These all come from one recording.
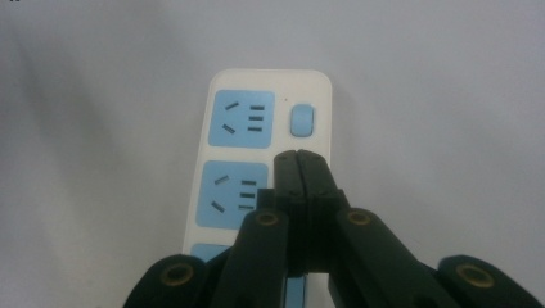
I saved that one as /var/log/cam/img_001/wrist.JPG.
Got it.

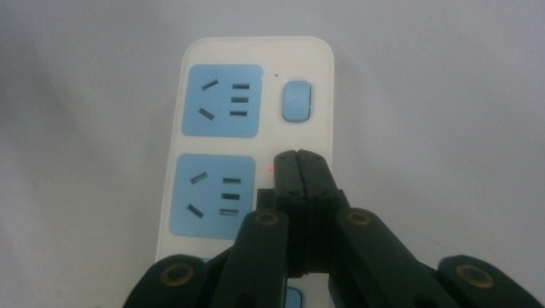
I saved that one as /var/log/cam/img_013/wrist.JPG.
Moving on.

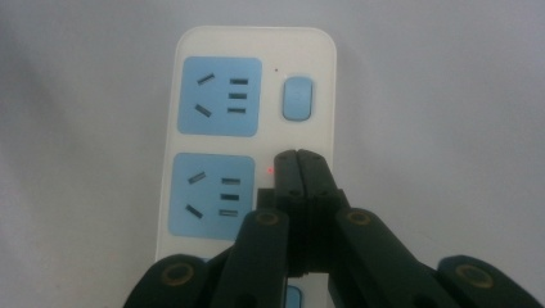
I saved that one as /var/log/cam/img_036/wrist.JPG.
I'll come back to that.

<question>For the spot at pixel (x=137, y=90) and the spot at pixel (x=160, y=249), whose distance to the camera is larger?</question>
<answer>the spot at pixel (x=137, y=90)</answer>
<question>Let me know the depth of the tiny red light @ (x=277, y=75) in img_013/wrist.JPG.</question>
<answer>about 12.2 cm</answer>
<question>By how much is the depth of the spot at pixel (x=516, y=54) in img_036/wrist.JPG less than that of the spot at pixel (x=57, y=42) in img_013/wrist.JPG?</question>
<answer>3.6 cm</answer>
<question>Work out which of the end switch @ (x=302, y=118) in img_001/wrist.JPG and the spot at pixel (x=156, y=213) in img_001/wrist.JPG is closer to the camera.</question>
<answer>the end switch @ (x=302, y=118) in img_001/wrist.JPG</answer>
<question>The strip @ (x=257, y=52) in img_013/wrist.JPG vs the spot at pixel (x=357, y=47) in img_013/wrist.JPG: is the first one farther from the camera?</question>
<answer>no</answer>
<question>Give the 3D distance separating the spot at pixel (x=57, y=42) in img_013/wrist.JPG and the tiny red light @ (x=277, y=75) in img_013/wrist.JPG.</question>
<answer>about 14.9 cm</answer>
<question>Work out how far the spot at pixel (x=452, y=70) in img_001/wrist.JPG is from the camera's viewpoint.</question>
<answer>about 18.0 cm</answer>
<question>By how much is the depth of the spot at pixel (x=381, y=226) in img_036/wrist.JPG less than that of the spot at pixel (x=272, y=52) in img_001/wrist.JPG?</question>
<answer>12.9 cm</answer>
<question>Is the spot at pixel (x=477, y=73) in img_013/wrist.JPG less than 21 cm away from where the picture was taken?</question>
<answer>yes</answer>
